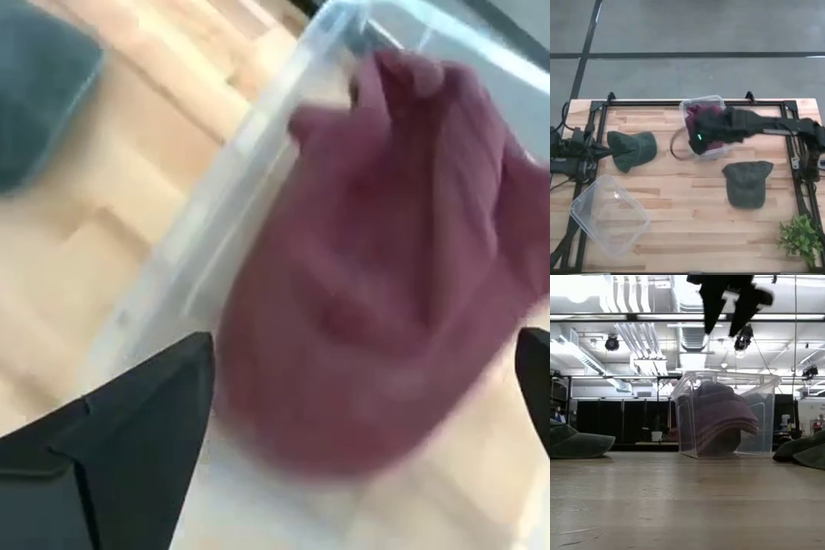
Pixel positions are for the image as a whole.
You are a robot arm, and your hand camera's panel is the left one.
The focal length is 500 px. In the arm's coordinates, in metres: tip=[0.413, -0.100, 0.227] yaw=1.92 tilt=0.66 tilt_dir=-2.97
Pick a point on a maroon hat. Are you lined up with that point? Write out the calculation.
Maroon hat: pixel (401, 290)
Spot straight below the gripper: (313, 389)
Error right in the picture: about 0.042 m
Error up in the picture: about 0.048 m
Picture right, in the arm's axes = (cos(yaw), sin(yaw)) = (cos(1.92), sin(1.92)) = (-0.342, 0.940)
Picture up, in the arm's axes = (-sin(yaw), cos(yaw)) = (-0.940, -0.342)
Move = error right * picture right + error up * picture up = 0.042 * (-0.342, 0.940) + 0.048 * (-0.940, -0.342) = (-0.059, 0.023) m
Target = tip + move = (0.413, -0.100) + (-0.059, 0.023) = (0.354, -0.077) m
Distance to move = sqrt((-0.059)^2 + 0.023^2) = 0.063 m
Lined up (within 0.02 m)? 0.063 >= 0.02, so no
